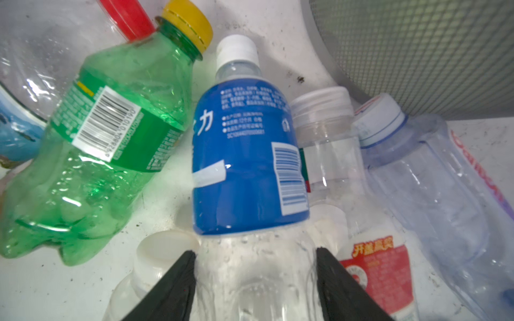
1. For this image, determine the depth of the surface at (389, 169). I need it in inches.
4.7 in.
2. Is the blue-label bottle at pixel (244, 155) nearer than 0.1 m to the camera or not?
Yes.
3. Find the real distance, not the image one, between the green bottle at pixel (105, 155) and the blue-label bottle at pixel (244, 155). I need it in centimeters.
7.2 cm.
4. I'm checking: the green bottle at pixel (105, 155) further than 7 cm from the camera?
Yes.
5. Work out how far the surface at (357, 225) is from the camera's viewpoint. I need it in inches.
3.9 in.
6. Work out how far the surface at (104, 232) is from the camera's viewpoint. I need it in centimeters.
11.1 cm.
